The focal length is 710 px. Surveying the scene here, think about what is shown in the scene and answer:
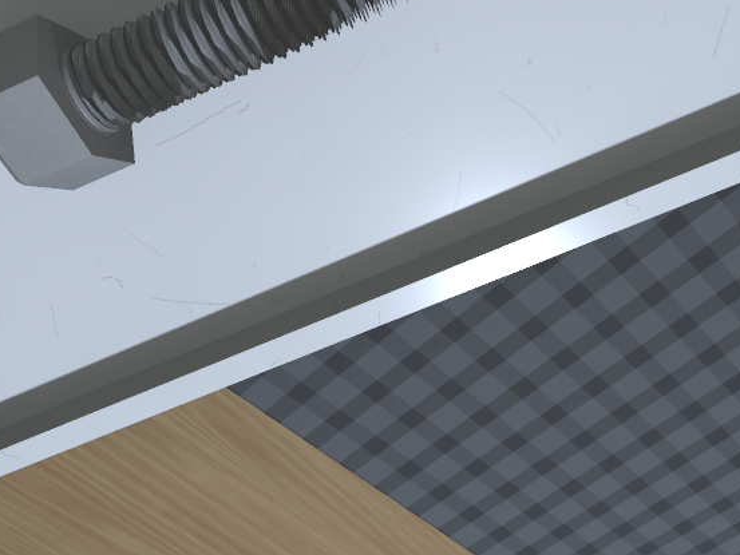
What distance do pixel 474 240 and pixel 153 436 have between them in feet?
0.332

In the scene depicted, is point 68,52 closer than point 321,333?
Yes

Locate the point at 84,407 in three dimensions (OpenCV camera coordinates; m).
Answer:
(-0.068, 0.031, 0.171)

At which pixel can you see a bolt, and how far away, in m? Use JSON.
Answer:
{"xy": [155, 62], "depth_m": 0.117}

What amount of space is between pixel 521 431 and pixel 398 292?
0.219 feet

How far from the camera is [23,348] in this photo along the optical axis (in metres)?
0.169

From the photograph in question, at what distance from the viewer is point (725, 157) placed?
13.9 cm

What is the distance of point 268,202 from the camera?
152mm

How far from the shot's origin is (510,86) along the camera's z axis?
14.0 centimetres

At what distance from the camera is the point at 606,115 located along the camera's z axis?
0.472ft

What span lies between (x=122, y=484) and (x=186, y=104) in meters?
0.114

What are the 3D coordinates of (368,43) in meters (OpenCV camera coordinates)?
(0.000, -0.045, 0.135)

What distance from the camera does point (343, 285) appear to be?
163mm

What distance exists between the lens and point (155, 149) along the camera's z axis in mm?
144

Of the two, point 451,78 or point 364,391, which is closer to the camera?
point 451,78

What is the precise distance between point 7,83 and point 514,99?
91mm

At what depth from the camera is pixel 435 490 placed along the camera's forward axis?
20.5 cm

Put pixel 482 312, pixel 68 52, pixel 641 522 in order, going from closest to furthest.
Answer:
1. pixel 68 52
2. pixel 482 312
3. pixel 641 522
